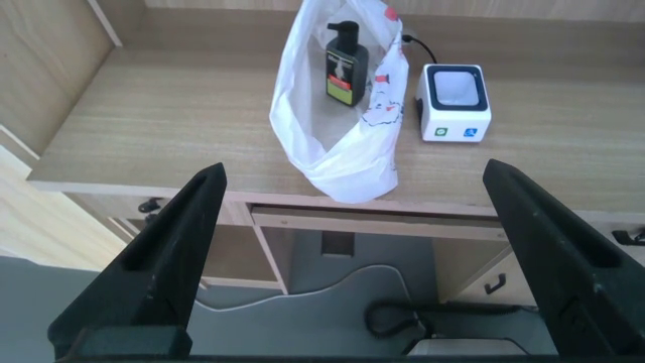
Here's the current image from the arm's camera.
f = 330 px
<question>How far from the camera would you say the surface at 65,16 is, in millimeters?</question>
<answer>567mm</answer>
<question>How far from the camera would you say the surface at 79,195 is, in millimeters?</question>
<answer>556mm</answer>
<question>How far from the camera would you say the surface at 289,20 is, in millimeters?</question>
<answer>717mm</answer>
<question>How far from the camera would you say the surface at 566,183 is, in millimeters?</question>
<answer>490mm</answer>
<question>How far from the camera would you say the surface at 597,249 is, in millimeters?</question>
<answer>85mm</answer>
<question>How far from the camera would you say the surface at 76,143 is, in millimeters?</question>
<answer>536mm</answer>
